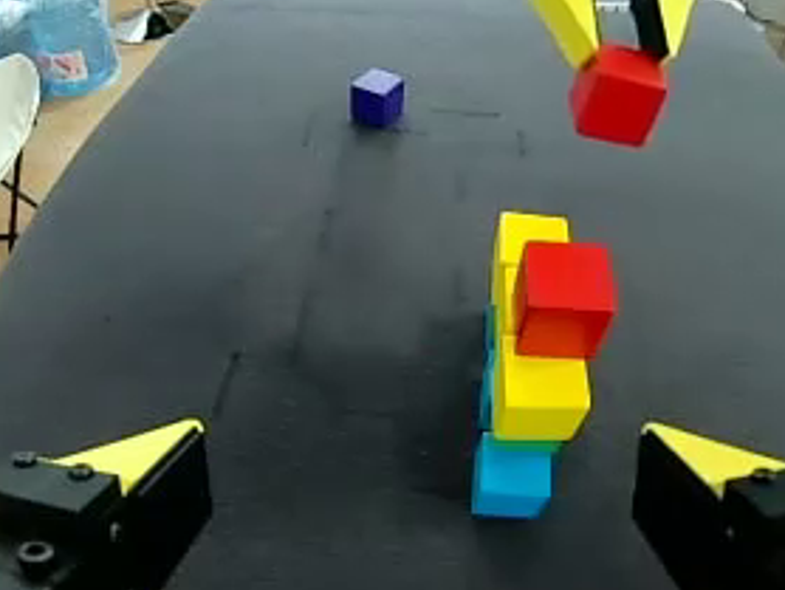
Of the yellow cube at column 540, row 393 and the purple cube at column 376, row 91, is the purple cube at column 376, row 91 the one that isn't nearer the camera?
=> Yes
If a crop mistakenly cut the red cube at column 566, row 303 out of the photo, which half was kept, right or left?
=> Left
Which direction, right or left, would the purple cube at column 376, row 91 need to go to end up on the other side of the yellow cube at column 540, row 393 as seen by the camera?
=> Right
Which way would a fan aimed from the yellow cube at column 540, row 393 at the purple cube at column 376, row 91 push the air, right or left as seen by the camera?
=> Left
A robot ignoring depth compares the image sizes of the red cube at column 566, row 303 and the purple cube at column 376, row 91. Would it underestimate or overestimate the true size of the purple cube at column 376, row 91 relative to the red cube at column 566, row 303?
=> Underestimate
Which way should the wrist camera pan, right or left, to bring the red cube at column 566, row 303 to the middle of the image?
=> Right
